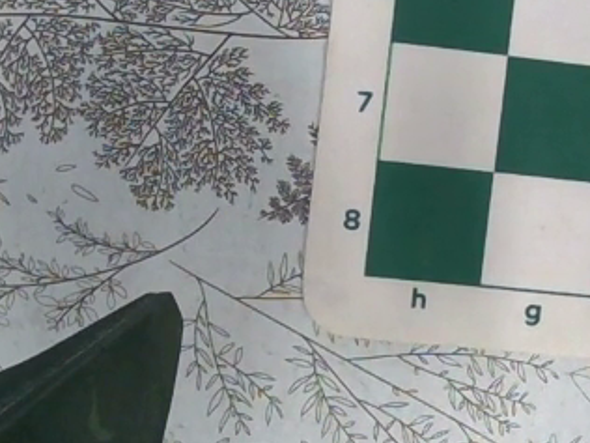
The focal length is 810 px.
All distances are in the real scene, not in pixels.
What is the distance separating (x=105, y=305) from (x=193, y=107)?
0.07 meters

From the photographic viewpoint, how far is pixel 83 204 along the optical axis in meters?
0.27

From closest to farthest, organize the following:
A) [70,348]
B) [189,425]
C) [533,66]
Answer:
[70,348] → [533,66] → [189,425]

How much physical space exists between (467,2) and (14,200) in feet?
0.51

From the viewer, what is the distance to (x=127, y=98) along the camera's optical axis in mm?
261

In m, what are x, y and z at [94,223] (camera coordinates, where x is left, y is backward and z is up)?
(0.061, -0.265, -0.001)

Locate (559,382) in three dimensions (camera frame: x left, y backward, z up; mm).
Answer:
(-87, -255, -53)

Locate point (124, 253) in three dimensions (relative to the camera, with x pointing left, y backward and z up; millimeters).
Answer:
(52, -264, -10)

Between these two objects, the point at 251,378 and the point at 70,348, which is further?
the point at 251,378

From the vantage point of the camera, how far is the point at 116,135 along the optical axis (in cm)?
26.2

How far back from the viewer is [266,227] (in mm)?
260

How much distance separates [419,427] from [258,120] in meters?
0.11

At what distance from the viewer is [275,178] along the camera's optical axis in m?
0.26

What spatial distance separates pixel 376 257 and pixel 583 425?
8.9cm

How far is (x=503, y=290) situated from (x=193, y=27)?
12.8 centimetres

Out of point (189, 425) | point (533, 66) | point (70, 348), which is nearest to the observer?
point (70, 348)

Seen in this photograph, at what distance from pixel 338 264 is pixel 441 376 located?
50 mm

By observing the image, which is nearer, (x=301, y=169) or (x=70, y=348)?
(x=70, y=348)

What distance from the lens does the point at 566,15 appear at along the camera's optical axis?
24.4cm

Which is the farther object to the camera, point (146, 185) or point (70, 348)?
point (146, 185)

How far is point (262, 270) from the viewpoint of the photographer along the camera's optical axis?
0.856 ft

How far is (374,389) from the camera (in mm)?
260

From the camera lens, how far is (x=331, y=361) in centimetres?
26.1
